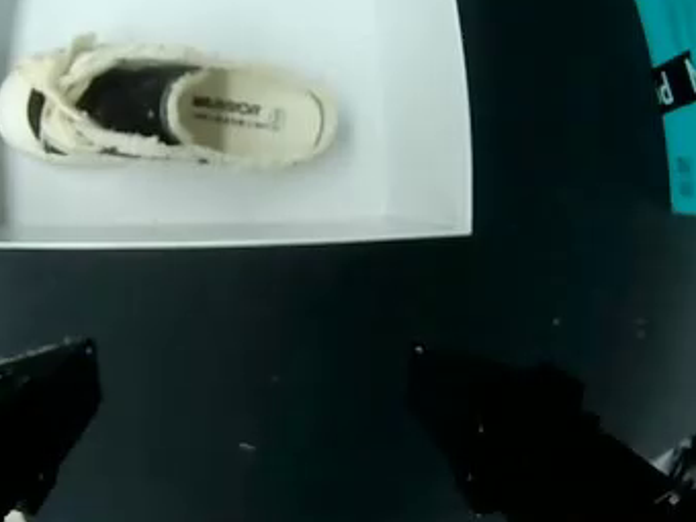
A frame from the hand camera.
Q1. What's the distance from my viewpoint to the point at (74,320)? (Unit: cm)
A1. 31.2 centimeters

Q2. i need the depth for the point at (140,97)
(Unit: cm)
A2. 24.7 centimeters

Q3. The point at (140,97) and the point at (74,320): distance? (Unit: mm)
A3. 200 millimeters

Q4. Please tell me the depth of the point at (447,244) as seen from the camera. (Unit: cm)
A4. 37.7 centimeters

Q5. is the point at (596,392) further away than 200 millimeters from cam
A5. yes

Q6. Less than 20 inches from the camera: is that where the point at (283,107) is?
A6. yes

